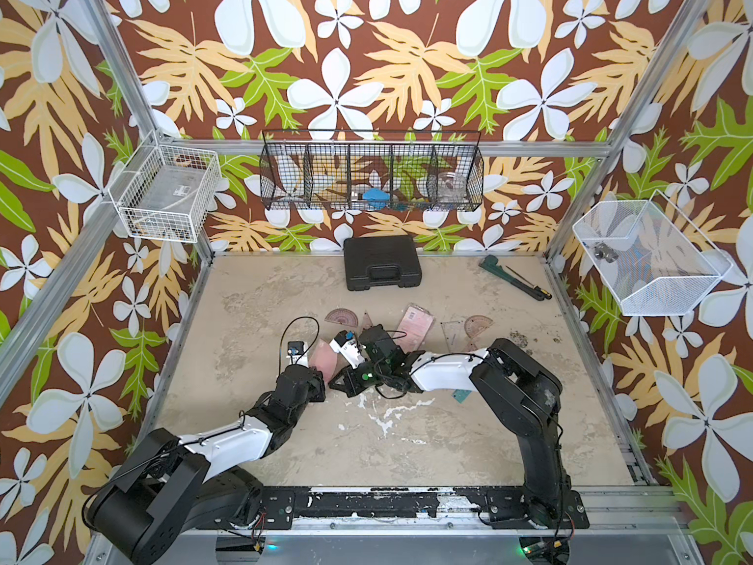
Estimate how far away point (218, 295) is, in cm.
112.4
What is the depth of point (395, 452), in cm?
83.4
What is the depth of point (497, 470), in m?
0.816
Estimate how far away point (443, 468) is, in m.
0.813
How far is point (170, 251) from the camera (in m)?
1.051
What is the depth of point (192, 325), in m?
1.061
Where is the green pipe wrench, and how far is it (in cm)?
(489, 262), 119.5 cm
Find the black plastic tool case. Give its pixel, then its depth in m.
(369, 260), 1.171 m
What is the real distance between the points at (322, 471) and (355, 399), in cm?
18.0
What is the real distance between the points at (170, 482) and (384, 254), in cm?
88.9
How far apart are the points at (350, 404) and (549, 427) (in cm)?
48.0
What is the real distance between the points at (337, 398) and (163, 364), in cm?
51.6
